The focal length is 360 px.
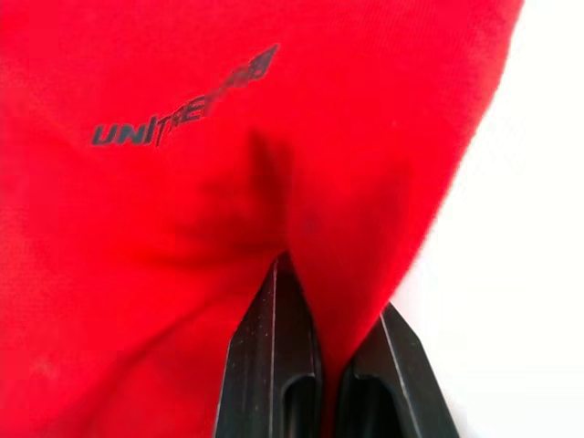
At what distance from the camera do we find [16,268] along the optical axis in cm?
11.2

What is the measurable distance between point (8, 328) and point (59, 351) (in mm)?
18

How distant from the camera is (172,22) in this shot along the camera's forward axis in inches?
4.59

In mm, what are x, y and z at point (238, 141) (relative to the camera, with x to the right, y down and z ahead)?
(-14, -18, 89)

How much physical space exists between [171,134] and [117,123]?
0.091 feet

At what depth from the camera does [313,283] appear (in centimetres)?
6.8

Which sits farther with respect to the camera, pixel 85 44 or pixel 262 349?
pixel 85 44

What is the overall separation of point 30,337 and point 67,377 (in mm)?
17

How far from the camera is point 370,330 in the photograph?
6.5 centimetres

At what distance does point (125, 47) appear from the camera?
124 millimetres

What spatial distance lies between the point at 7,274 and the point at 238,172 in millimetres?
85

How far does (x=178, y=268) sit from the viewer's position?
106 mm

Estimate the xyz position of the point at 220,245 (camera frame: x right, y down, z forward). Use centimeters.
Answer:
(-2.1, 0.9, 10.1)

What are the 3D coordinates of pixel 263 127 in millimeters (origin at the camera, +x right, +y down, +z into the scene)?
(-7, -20, 83)

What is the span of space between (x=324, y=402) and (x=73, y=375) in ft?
0.280

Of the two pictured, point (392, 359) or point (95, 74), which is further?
point (95, 74)

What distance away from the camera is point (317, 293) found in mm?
68

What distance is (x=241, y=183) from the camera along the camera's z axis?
90 millimetres

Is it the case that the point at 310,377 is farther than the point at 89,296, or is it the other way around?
the point at 89,296

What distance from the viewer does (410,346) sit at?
0.063 m
